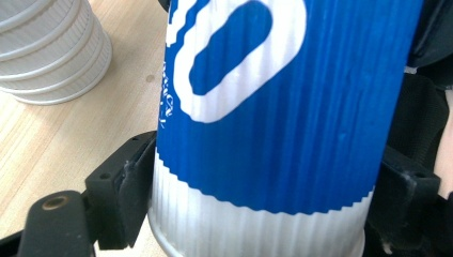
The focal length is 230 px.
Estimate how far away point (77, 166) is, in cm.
14.4
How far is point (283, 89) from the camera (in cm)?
4.5
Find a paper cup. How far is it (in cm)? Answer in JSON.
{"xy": [283, 69], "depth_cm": 4.4}
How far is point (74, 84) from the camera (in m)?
0.151
